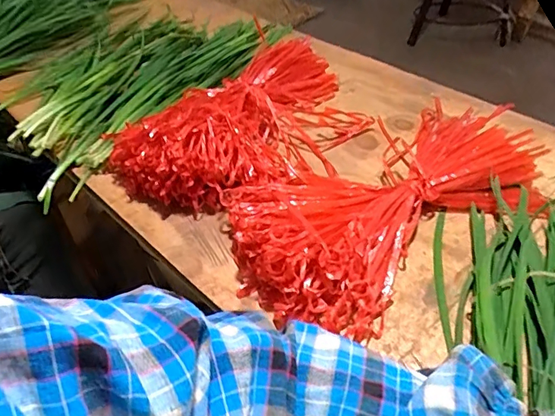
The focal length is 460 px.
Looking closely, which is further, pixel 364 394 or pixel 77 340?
pixel 364 394

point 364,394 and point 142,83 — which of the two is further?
point 142,83

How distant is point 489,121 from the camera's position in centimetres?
55.7

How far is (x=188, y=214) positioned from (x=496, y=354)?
0.32 meters

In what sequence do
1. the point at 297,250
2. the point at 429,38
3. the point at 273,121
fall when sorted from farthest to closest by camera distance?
the point at 429,38 > the point at 273,121 > the point at 297,250

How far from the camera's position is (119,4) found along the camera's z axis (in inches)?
37.58

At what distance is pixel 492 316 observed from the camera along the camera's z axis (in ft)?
1.25

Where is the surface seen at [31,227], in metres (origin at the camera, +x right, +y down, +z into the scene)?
(-0.442, 0.035, 0.806)

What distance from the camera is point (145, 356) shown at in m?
0.20

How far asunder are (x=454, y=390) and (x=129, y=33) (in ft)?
2.62

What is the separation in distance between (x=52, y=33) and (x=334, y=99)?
528 millimetres

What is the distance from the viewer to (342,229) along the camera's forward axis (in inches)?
16.69

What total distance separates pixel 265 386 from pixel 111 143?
1.276 ft

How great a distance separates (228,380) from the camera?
9.60 inches

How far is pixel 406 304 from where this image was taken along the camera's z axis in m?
0.42

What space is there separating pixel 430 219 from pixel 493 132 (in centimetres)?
12.9

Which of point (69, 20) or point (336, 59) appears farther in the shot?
point (69, 20)

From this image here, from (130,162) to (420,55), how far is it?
1.81 m

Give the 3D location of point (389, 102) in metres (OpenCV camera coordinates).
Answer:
(0.162, -0.154, 0.683)

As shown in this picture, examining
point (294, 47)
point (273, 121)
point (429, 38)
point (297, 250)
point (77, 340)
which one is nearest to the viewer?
point (77, 340)

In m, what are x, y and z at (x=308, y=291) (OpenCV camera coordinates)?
(0.026, 0.071, 0.397)

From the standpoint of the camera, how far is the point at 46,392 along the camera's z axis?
0.552ft

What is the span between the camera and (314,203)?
0.45m
